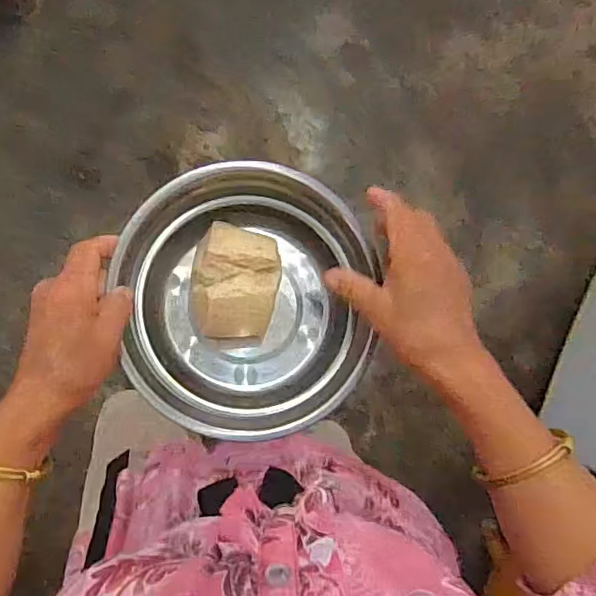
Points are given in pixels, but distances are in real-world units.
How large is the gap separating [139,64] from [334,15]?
0.428 metres

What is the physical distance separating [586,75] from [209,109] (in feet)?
2.736

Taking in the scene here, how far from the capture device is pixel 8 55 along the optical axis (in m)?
1.208

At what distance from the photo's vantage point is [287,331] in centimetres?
47.5

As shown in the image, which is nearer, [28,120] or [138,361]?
[138,361]

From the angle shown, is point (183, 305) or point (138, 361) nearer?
point (138, 361)

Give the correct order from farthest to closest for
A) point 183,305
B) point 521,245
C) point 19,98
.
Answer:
point 521,245 > point 19,98 > point 183,305

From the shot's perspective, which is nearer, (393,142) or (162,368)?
(162,368)

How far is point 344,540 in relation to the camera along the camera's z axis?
31.3 centimetres

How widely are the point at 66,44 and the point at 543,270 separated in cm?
113.0

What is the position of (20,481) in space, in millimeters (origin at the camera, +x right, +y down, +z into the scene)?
(-173, 114, 345)

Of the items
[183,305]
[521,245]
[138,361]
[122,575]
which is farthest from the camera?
[521,245]

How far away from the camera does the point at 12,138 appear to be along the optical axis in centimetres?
122.9

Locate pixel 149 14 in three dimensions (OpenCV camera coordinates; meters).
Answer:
(-0.331, -0.623, 1.251)

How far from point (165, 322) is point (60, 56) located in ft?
3.329

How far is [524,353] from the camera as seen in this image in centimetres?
130.9

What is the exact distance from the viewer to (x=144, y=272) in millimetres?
443

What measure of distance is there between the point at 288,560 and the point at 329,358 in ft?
0.622

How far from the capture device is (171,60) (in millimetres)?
1219

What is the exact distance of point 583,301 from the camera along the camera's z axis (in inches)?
48.76

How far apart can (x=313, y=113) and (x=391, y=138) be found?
181 mm

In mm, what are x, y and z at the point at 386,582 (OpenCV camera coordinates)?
(42, 139, 288)

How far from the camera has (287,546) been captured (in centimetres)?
30.4
